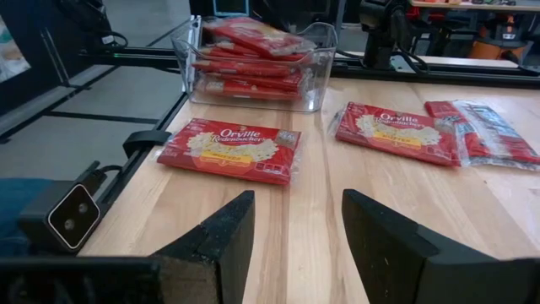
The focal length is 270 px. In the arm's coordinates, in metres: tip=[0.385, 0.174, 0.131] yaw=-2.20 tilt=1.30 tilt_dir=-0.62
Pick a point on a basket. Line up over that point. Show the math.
Basket: at (312, 84)
Going straight down, the gripper lands: below the picture
Gap right in the picture ≈ 0.050 m
Gap up in the picture ≈ 0.324 m
Picture right, in the arm's axes = (cos(yaw), sin(yaw)) = (cos(-2.20), sin(-2.20)) = (-0.589, -0.808)
Picture up, in the arm's axes = (-sin(yaw), cos(yaw)) = (0.808, -0.589)
Move = gap right × picture right + gap up × picture up = 0.050 × (-0.589, -0.808) + 0.324 × (0.808, -0.589) = (0.232, -0.231) m
Goal = tip + move = (0.385, 0.174) + (0.232, -0.231) = (0.617, -0.057) m
Length of the move = √(0.232² + (-0.231)²) = 0.327 m
Lined up before the move (within 0.02 m)? 0.327 ≥ 0.02, so no
